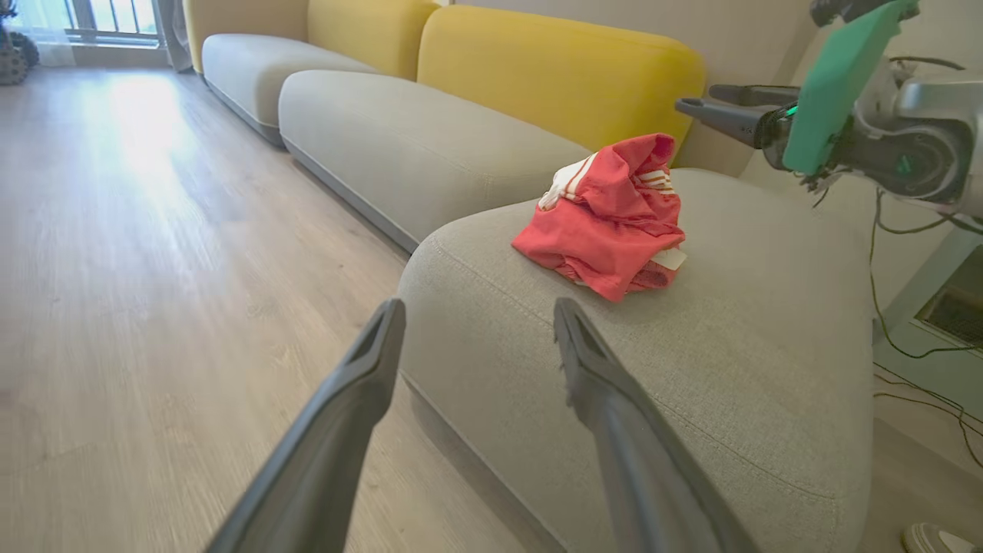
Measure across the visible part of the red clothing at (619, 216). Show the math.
Physical span ≈ 18.4 cm
Edges: (577, 283), (672, 137)
Span in the image = √((672 - 577)² + (283 - 137)²) = 174 px
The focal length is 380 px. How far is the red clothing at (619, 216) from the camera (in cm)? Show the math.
Depth = focal length · physical span / span in the image = 380 · 18.4 / 174 = 40.2 cm
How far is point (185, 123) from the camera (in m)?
1.74
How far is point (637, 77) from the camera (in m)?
1.05
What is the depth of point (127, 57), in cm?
252.6
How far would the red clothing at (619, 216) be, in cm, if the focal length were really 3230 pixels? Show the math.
Depth = focal length · physical span / span in the image = 3230 · 18.4 / 174 = 341.6 cm
